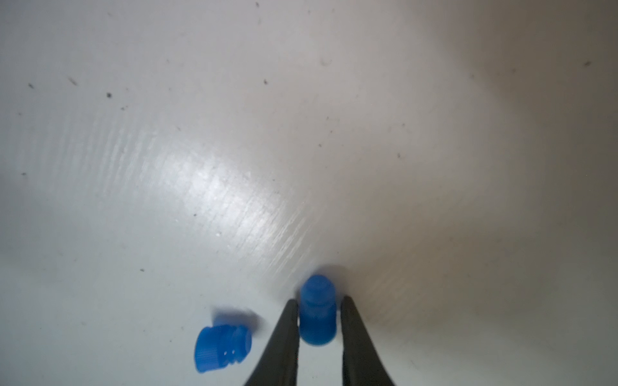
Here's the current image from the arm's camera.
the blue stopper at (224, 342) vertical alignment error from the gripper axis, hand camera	0.9 centimetres down
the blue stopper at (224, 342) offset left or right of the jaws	4.0 centimetres left
